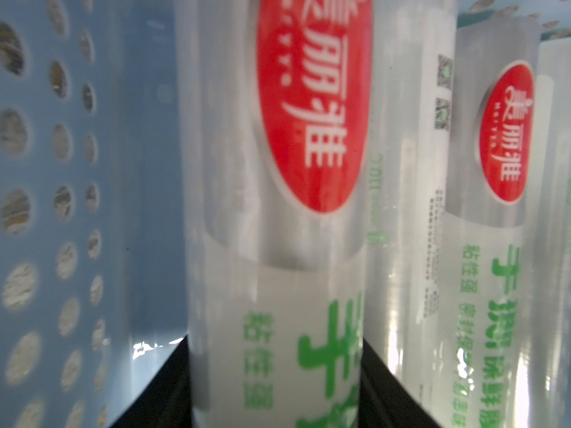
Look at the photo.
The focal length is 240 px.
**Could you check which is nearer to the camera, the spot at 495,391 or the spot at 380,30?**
The spot at 380,30 is closer to the camera.

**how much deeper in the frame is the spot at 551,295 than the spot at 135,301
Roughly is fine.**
The spot at 551,295 is farther by 3 centimetres.

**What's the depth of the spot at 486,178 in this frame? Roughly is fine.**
Roughly 10 centimetres from the viewpoint.

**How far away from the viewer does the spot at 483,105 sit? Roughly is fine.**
I'd say 10 centimetres.

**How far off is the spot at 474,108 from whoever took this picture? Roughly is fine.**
The depth is 10 centimetres.

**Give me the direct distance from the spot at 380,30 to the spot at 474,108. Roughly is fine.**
About 5 centimetres, straight-line.

